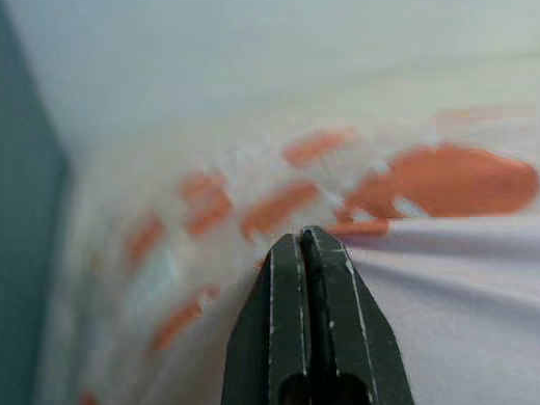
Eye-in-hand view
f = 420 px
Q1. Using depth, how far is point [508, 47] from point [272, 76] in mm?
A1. About 532 mm, straight-line.

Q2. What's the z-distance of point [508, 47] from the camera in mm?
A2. That's 922 mm.

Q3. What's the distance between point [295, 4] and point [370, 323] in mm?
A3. That's roughly 843 mm.

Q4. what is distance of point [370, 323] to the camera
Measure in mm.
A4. It's 73 mm away.

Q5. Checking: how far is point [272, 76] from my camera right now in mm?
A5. Estimated at 869 mm.

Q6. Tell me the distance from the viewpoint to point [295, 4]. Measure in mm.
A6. Around 812 mm.

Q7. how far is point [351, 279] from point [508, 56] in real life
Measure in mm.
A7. My estimate is 1046 mm.

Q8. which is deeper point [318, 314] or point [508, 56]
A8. That's point [508, 56].

